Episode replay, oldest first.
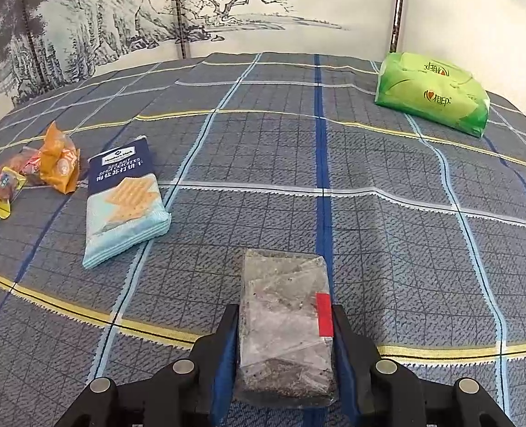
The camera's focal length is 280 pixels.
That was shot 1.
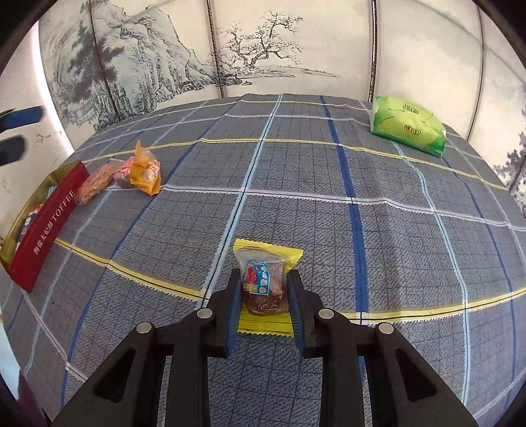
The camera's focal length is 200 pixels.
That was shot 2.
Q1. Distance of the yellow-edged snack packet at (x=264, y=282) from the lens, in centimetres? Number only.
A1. 10.7

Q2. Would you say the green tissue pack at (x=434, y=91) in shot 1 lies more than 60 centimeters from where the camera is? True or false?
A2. false

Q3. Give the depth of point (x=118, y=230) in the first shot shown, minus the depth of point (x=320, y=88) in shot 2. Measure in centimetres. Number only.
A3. -36.0

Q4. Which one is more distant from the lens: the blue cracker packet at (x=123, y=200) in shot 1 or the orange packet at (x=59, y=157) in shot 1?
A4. orange packet

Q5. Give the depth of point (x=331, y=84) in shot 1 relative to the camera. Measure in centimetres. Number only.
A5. 34.2

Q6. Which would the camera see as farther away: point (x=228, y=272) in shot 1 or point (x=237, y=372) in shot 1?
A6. point (x=228, y=272) in shot 1

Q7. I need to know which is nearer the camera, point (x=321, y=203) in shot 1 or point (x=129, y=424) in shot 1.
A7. point (x=129, y=424) in shot 1

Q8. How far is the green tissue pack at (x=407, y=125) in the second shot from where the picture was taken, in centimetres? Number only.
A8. 22.7

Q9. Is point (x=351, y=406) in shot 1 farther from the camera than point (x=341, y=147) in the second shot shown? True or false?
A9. false

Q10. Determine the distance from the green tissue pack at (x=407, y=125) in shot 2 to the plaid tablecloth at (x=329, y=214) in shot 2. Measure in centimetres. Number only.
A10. 22.8

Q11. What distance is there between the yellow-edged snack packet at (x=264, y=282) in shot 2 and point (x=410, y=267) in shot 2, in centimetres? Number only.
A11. 11.6

